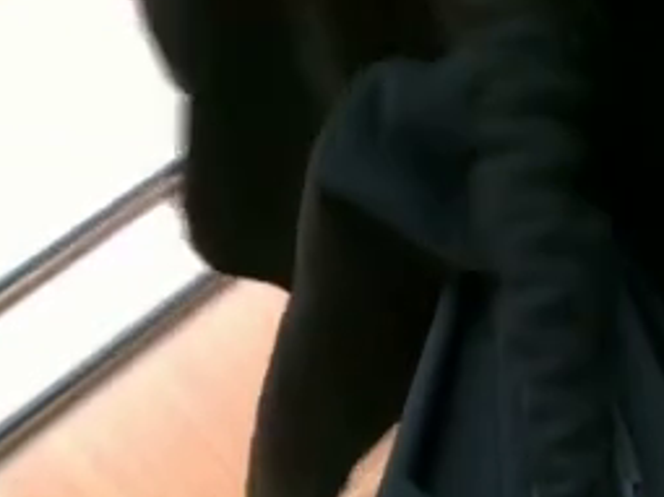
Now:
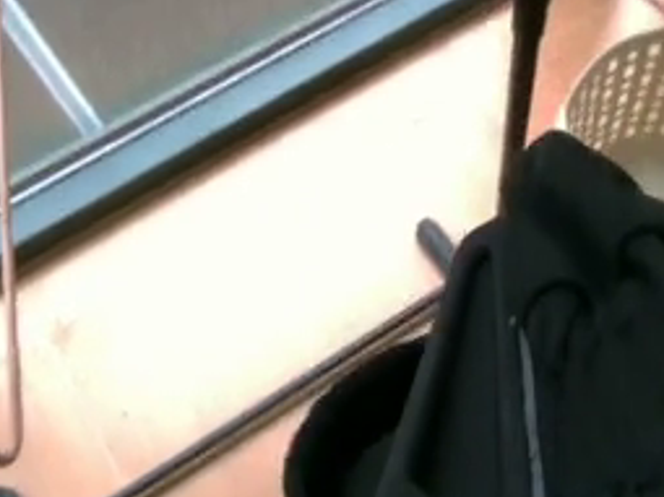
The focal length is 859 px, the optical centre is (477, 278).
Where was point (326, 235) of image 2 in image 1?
[85, 69]
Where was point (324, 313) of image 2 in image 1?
[91, 153]
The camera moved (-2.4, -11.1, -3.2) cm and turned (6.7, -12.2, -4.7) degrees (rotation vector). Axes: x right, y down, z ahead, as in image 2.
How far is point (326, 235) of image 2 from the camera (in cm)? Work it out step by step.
Match in image 1: (85, 69)
Lens distortion: small
Corrected for the turn = (85, 69) rotated by (-6.7, 12.2, 4.7) degrees = (308, 162)
Disparity in y = 162 - 235 = -73 px
Pixels from centre = 162 - 278 = -116 px
Depth = (focal length * move down - pixels from centre * move ahead) / disparity = (859 * (-11.1) - (-116) * (-3.2)) / (-73) = (-9534.9 - 371.2) / (-73) = -9906.1 / (-73) = 135.7 cm
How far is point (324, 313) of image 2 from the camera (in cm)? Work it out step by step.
Match in image 1: (91, 153)
Lens distortion: small
Corrected for the turn = (91, 153) rotated by (-6.7, 12.2, 4.7) degrees = (304, 238)
Disparity in y = 238 - 313 = -75 px
Pixels from centre = 238 - 278 = -40 px
Depth = (focal length * move down - pixels from centre * move ahead) / disparity = (859 * (-11.1) - (-40) * (-3.2)) / (-75) = (-9534.9 - 128) / (-75) = -9662.9 / (-75) = 128.8 cm
